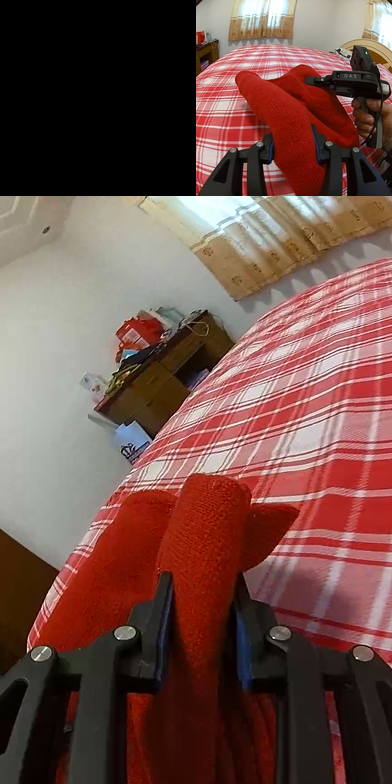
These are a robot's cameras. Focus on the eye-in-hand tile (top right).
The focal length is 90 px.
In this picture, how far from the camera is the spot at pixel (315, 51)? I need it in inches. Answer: Estimated at 46 inches.
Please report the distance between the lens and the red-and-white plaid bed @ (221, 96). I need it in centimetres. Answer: It's 25 centimetres away.
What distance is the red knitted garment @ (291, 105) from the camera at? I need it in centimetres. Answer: Close to 11 centimetres.
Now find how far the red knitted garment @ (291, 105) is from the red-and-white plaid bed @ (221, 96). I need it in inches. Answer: That's roughly 11 inches.
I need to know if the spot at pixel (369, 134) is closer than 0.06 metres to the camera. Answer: No.
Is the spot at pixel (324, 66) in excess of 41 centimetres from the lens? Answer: Yes.
